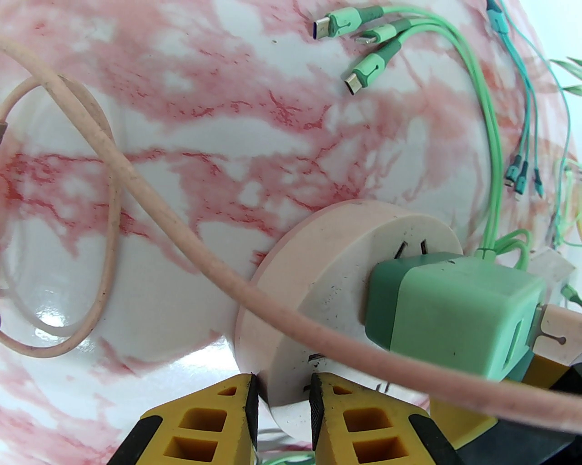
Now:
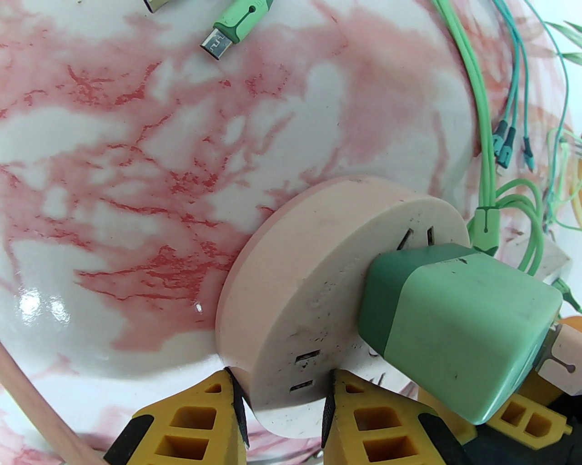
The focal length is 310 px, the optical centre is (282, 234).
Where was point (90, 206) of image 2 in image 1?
[278, 200]
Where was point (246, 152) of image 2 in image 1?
[376, 175]
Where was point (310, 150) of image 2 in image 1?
[408, 177]
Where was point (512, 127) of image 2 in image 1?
[525, 161]
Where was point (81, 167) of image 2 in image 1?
[276, 170]
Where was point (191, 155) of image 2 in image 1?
[346, 173]
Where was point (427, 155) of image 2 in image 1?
[470, 184]
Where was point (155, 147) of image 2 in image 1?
[327, 164]
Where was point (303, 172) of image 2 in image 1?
[404, 192]
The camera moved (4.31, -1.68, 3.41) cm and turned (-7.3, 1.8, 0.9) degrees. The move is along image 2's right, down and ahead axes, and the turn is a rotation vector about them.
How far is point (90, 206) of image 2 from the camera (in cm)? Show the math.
Match in image 1: (278, 200)
Lens distortion: too large to triangulate
Depth by eye ≈ 6.5 cm
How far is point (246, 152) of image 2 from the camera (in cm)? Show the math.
Match in image 1: (376, 175)
Lens distortion: small
Corrected for the turn = (376, 175) rotated by (7.3, -1.8, -0.9) degrees = (367, 132)
Shift in x = 367 − 246 = 121 px
Pixels from centre = 367 − 282 = 85 px
Depth = (focal length × move right − pixels from centre × move ahead) / shift = (310 × 4.31 − 85 × 3.41) / 121 = (1336.1 − 289.85) / 121 = 1046.25 / 121 = 8.6 cm
